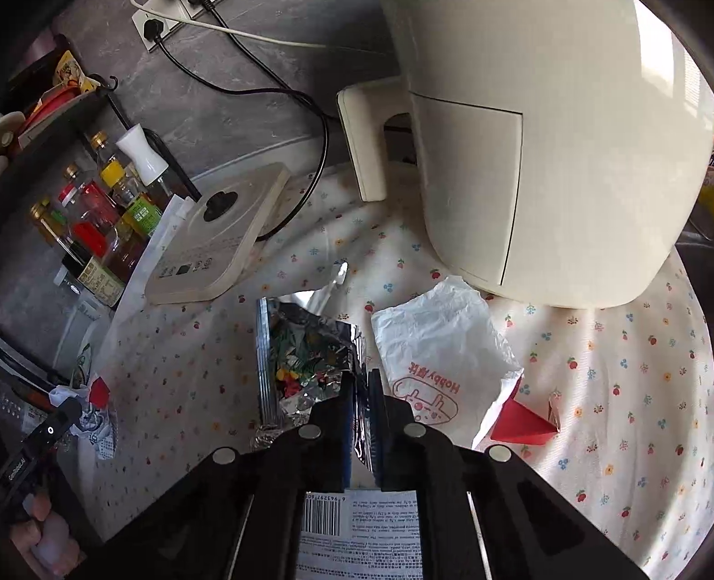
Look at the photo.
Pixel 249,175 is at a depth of 0.37 m.
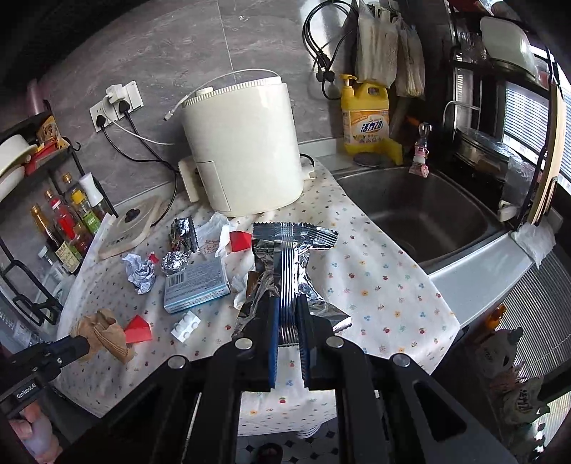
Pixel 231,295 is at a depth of 0.30 m.
